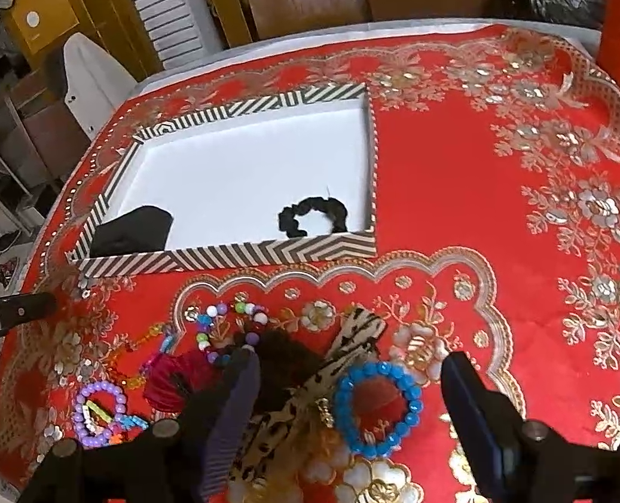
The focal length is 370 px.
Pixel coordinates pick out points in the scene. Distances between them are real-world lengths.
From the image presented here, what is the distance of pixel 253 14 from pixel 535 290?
1127mm

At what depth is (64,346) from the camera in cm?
32.9

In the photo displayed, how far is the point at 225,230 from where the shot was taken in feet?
1.17

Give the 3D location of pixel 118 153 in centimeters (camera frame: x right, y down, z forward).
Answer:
(-32.0, -16.3, 53.4)

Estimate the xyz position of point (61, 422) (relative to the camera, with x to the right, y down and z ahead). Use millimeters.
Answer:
(-255, 166, 276)

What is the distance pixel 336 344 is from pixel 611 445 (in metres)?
0.22

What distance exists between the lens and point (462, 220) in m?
0.30

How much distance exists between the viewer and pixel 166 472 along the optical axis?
2.49 inches

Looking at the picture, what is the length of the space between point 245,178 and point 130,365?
0.752 feet

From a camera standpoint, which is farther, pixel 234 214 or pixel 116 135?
pixel 116 135

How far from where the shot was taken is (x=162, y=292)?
1.104 ft

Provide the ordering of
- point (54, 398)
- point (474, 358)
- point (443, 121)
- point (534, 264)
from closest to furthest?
point (474, 358) < point (534, 264) < point (54, 398) < point (443, 121)

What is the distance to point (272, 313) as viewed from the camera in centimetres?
29.5

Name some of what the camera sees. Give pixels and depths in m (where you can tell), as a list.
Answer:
- blue bead bracelet [379, 409]
- leopard-print bow [303, 392]: 0.230 m

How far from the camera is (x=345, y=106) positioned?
16.82 inches

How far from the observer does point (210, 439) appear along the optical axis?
76 mm

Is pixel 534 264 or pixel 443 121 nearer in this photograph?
pixel 534 264

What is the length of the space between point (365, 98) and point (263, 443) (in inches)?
14.95
